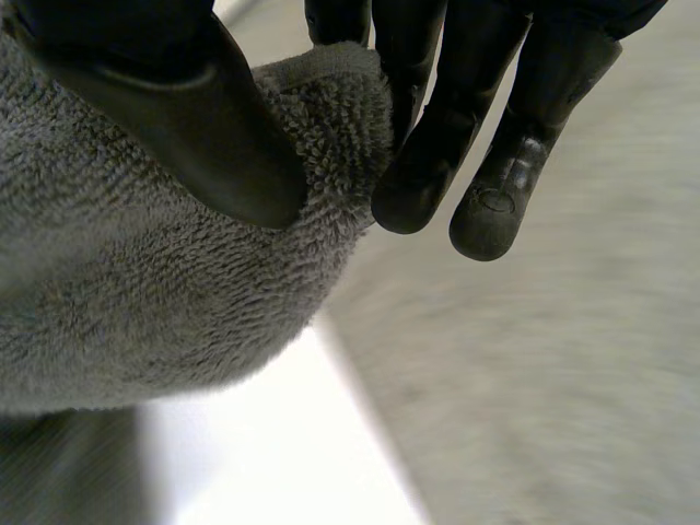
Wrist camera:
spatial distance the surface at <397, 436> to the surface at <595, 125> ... 20.2 in
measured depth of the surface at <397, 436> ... 24.4 in
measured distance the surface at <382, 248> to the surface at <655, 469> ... 17.3 in
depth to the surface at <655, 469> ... 19.8 in
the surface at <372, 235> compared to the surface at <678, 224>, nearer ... the surface at <678, 224>
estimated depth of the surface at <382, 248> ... 26.4 in
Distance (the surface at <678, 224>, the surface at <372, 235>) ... 15.8 in
